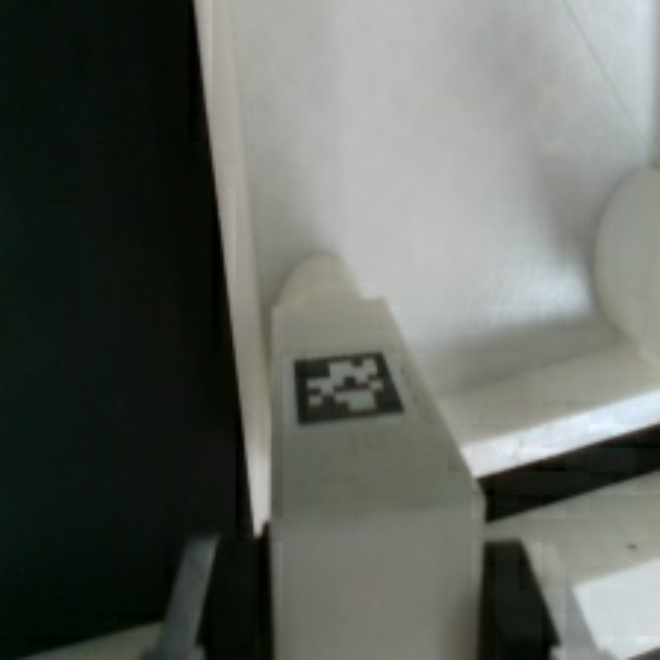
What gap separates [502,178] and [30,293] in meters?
0.157

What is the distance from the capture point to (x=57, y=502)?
0.161 m

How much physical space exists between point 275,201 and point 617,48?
119mm

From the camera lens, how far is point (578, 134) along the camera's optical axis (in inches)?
6.33

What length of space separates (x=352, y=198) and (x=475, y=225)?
44 mm

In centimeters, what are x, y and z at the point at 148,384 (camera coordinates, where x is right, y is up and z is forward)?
(-6.3, -1.1, 15.8)

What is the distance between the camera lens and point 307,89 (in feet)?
0.486

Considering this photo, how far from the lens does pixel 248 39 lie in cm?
14.4

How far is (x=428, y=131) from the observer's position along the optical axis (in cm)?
15.4

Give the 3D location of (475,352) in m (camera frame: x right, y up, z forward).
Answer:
(0.051, -0.006, 0.167)

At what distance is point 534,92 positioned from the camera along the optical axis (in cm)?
15.7

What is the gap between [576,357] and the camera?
0.172 meters

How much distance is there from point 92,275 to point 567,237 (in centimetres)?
16.1

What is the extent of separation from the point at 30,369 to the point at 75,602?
1.97 inches

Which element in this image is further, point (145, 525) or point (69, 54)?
point (145, 525)

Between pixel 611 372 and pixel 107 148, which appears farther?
pixel 611 372

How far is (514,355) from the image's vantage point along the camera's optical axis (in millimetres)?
169

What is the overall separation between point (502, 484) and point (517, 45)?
0.089 m

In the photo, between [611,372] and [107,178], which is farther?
[611,372]

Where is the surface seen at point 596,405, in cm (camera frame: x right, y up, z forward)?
(9.1, -1.6, 16.3)

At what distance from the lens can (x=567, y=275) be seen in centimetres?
16.7
